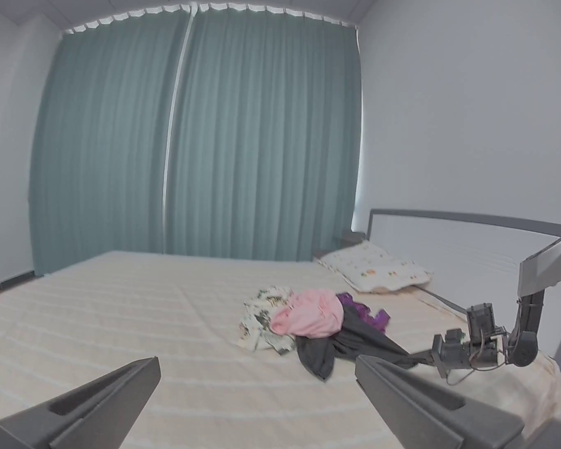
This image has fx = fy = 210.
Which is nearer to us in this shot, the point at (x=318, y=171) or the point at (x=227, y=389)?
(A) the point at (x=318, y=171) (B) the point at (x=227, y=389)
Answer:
(B)
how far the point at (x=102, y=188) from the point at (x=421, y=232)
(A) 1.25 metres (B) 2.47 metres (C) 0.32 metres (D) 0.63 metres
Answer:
(B)
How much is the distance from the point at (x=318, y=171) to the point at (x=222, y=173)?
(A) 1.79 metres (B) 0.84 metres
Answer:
(B)
